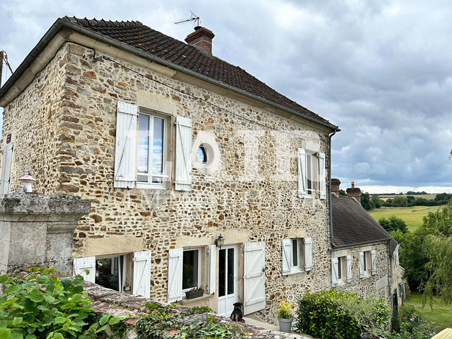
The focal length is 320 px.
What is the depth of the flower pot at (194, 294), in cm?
673.4
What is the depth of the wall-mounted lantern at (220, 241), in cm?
729.7
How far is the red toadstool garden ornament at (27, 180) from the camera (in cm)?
435.9
